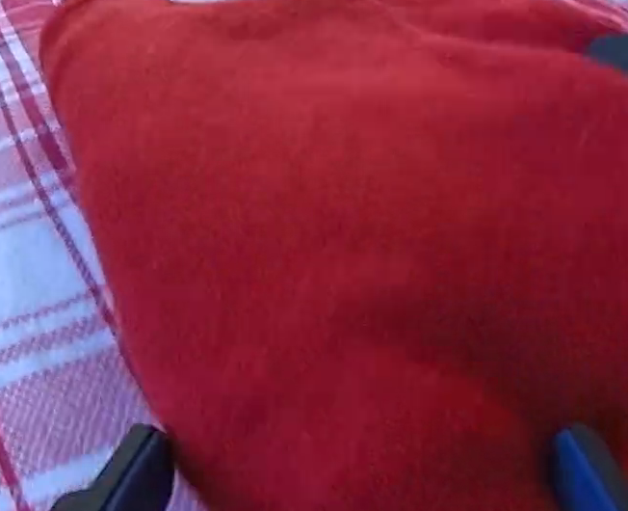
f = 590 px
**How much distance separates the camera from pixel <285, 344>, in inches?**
Roughly 4.4 in

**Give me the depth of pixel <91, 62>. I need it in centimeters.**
Roughly 19.3 cm

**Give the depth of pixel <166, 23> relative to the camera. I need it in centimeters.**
Roughly 19.5 cm

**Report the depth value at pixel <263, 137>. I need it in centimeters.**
Roughly 14.4 cm

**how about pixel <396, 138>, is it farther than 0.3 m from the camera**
No

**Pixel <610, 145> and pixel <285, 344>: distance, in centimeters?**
Roughly 9.6 cm

